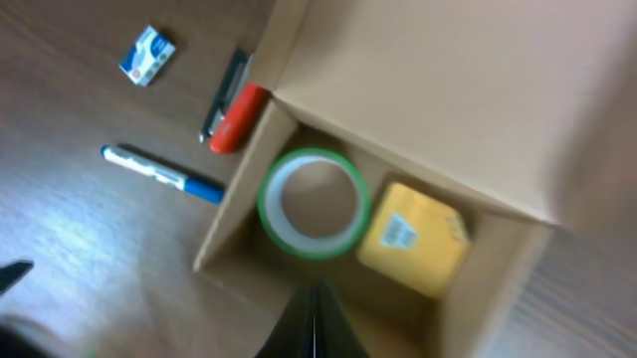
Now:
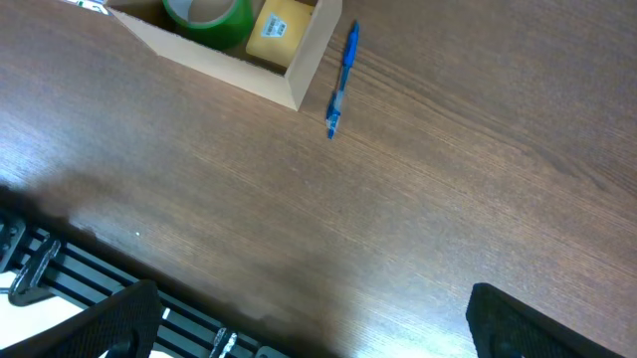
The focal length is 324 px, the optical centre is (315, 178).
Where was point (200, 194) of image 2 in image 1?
out of view
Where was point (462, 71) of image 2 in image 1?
out of view
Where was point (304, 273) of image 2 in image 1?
out of view
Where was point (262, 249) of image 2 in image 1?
out of view
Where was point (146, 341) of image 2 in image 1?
on the gripper
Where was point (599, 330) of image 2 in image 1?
out of view
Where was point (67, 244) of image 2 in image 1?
out of view
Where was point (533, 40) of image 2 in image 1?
out of view
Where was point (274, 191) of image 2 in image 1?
out of view
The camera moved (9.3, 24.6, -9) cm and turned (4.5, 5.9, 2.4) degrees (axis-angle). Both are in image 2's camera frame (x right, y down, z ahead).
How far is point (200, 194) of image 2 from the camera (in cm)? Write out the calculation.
Match in image 1: out of view, so can't triangulate
Depth by eye ≈ 38.6 cm
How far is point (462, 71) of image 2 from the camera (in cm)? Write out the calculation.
Match in image 1: out of view, so can't triangulate
Depth by eye ≈ 38.3 cm
